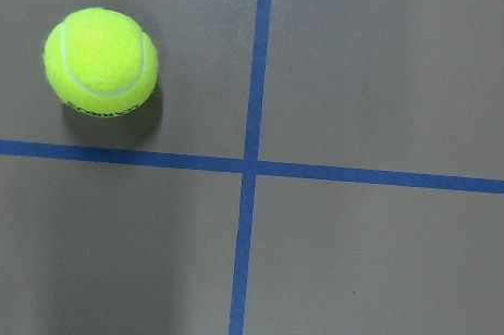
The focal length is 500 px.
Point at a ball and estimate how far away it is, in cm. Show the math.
Pixel: (101, 59)
Edge pixels: (59, 96), (141, 30)
Span in pixels = √((141 - 59)² + (96 - 30)²) = 105 px
True span ≈ 6.4 cm
Depth = focal length · true span / span in pixels = 500 · 6.4 / 105 = 30.5 cm
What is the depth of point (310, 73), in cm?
36.5
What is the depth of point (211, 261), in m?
0.356
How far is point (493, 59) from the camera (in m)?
0.374
